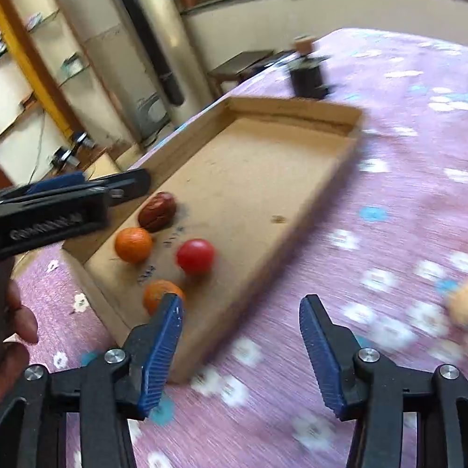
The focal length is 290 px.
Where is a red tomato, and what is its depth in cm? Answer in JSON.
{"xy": [196, 253], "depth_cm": 22.1}
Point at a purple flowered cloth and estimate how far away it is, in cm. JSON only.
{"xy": [448, 184], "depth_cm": 21.4}
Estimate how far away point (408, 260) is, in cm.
18.8
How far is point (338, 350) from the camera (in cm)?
7.6
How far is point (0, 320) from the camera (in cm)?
11.5
